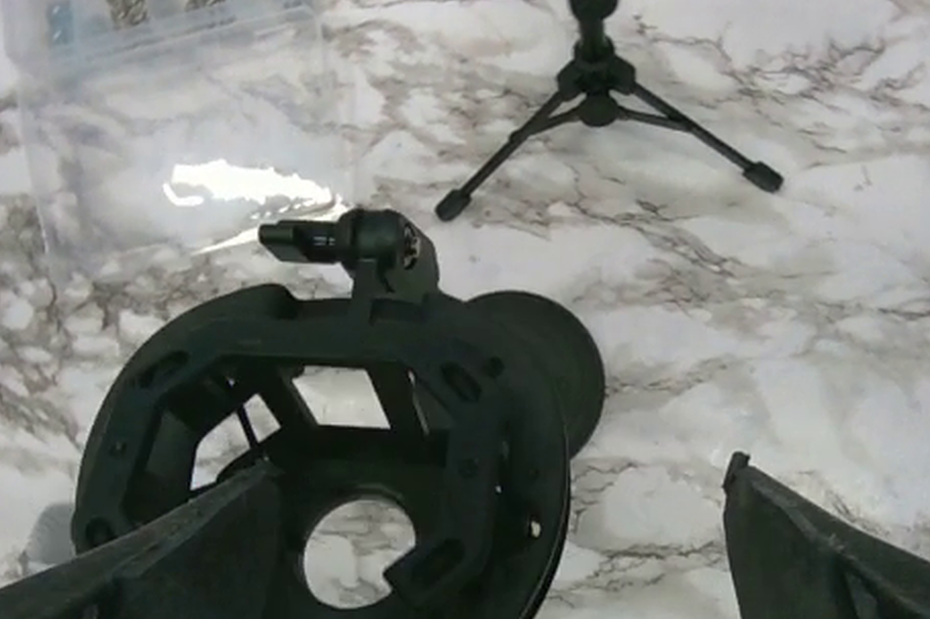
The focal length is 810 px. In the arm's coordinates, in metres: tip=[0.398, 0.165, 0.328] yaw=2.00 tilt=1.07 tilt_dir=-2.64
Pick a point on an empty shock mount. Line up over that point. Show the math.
Empty shock mount: at (344, 479)
Where the gripper would land: (523, 496)
Error right in the image ≈ -0.053 m
Error up in the image ≈ 0.007 m
Image right, in the arm's axes = (cos(yaw), sin(yaw)) = (cos(2.00), sin(2.00)) = (-0.416, 0.909)
Image up, in the arm's axes = (-sin(yaw), cos(yaw)) = (-0.909, -0.416)
Move = error right · image right + error up · image up = -0.053 · (-0.416, 0.909) + 0.007 · (-0.909, -0.416) = (0.016, -0.051) m
Target = tip + move = (0.398, 0.165) + (0.016, -0.051) = (0.414, 0.114) m
Distance to move = √(0.016² + (-0.051)²) = 0.053 m
Lined up before moving (within 0.02 m)? 0.053 ≥ 0.02, so no
